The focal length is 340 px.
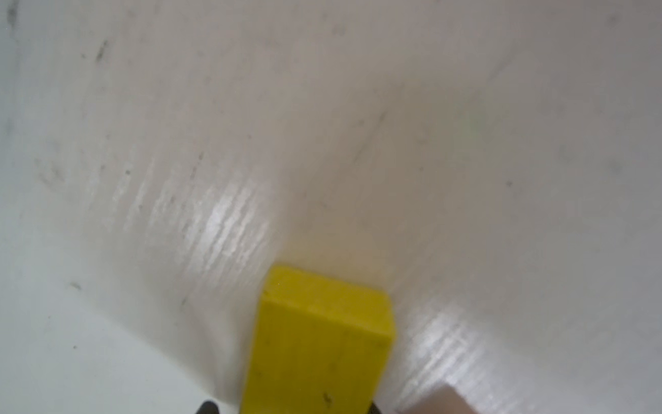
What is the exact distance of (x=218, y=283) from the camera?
82 mm

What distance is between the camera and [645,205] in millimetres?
71

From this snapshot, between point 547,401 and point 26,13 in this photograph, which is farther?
point 547,401

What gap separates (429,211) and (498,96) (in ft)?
0.07

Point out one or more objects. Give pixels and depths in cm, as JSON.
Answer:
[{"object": "yellow block", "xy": [310, 373], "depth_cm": 7.1}]

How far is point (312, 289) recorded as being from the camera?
0.07m

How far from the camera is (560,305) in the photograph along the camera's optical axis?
0.08 m

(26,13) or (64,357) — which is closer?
(26,13)

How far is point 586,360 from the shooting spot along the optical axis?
0.272 feet

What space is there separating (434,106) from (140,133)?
0.06 metres

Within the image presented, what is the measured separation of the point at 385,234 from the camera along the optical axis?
76 mm

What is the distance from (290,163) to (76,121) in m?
0.05

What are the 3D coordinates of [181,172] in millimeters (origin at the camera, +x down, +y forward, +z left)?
(-7, 73, 33)

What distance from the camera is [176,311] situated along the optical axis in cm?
8.5

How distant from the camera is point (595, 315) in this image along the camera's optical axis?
7.9 centimetres

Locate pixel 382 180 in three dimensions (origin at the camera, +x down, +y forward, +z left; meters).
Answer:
(-0.005, 0.072, -0.010)

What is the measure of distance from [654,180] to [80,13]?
111 millimetres
